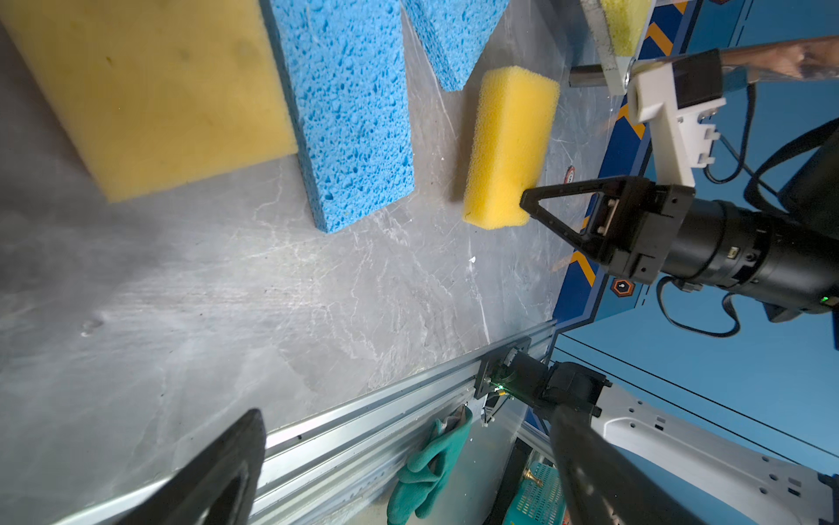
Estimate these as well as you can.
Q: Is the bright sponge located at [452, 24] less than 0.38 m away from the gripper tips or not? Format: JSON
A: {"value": true}
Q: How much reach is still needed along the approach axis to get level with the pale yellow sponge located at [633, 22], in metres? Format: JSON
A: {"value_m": 0.255}
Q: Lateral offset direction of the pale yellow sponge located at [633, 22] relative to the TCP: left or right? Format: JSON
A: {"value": "right"}
